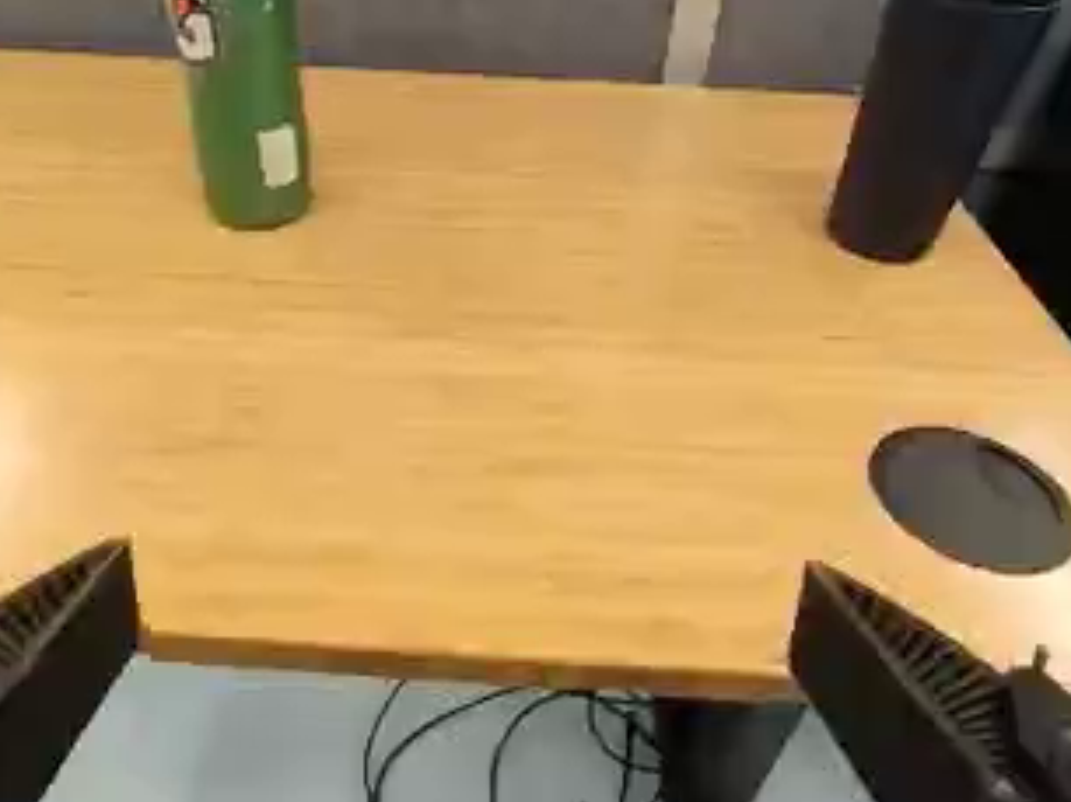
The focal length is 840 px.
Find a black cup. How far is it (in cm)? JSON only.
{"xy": [964, 26], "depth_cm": 46.7}
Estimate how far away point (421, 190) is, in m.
0.620
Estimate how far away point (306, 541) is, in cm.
38.0
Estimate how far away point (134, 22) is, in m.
0.808
